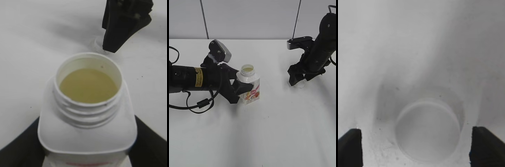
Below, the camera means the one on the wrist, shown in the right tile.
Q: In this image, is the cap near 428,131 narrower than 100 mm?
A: yes
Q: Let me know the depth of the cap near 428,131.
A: approximately 0.136 m
